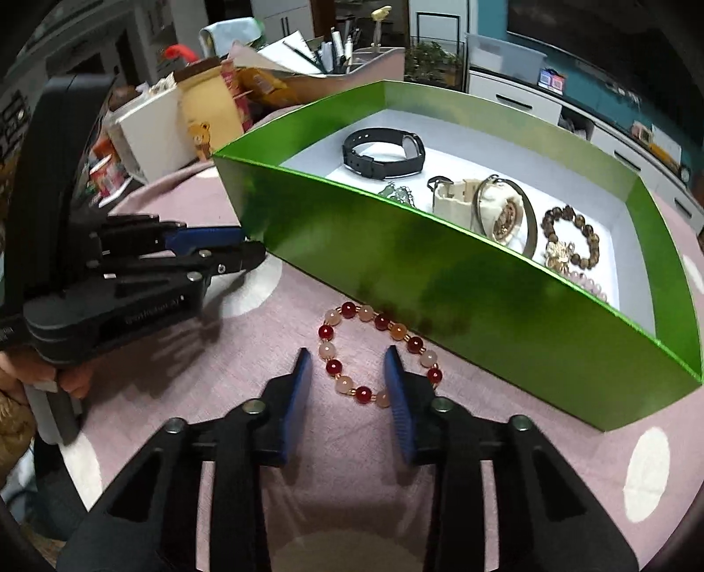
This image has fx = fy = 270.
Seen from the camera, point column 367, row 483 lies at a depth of 3.7 inches.
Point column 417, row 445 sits 2.4 inches from the camera.
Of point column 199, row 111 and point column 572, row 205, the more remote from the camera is point column 199, row 111.
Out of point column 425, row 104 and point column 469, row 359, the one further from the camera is point column 425, row 104.
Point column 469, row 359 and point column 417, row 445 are 2.9 inches apart.
